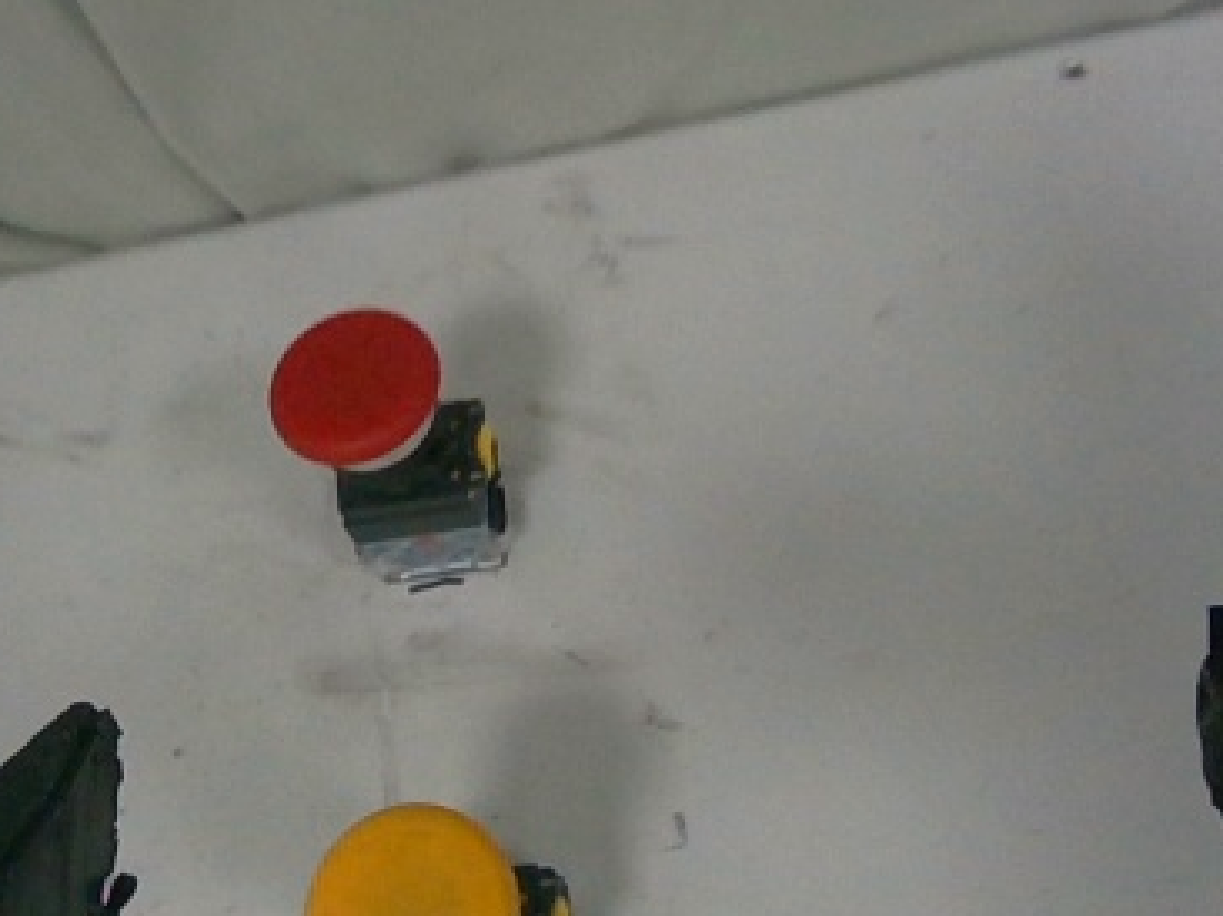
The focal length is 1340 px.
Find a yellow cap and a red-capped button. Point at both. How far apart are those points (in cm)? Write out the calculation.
Yellow cap: pixel (412, 910), depth: about 22.8 cm
Red-capped button: pixel (352, 392), depth: about 28.5 cm
Gap across the image: about 9.1 cm
Depth gap = 28.5 - 22.8 = 5.7 cm
Total distance = sqrt(gap across the image^2 + depth gap^2) = sqrt(9.1^2 + 5.7^2) = 10.7 cm
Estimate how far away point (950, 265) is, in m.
0.353
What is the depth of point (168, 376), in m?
0.395
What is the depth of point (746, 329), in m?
0.358
